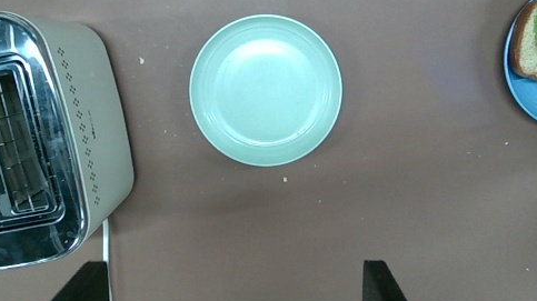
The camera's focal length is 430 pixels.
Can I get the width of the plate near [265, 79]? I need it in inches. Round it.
8 inches
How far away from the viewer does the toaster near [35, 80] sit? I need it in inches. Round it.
The depth is 16 inches.
